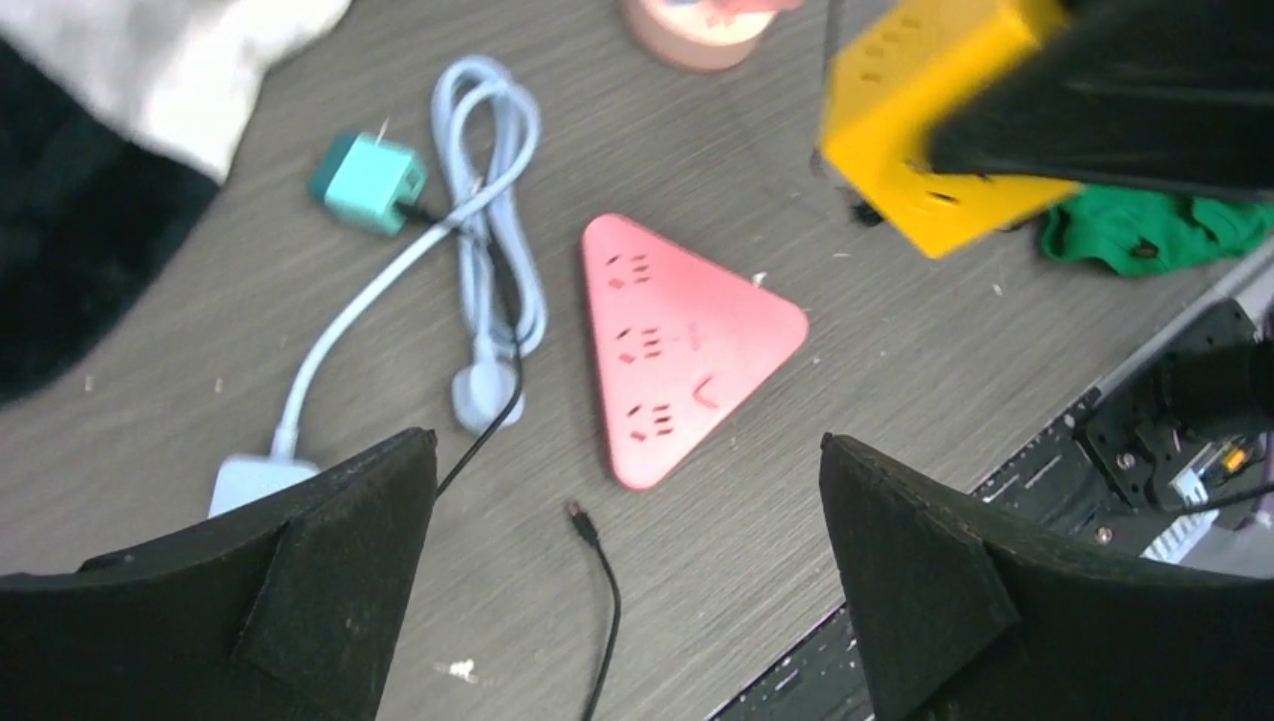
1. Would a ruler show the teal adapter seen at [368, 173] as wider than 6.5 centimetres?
No.
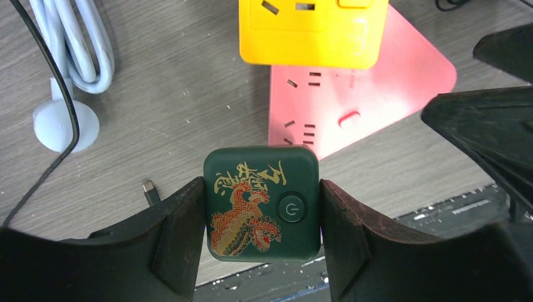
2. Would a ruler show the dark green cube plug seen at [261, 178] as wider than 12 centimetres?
No.
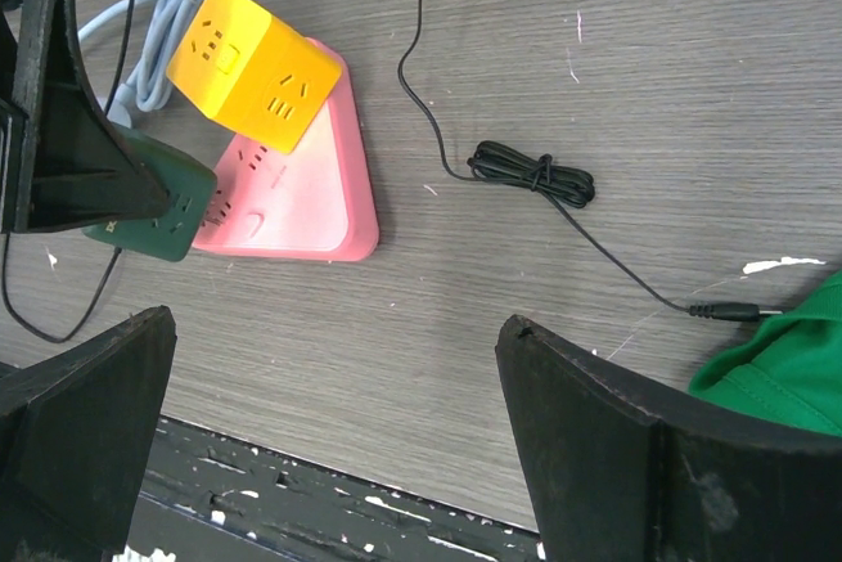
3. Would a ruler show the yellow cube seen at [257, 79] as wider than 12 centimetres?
No.
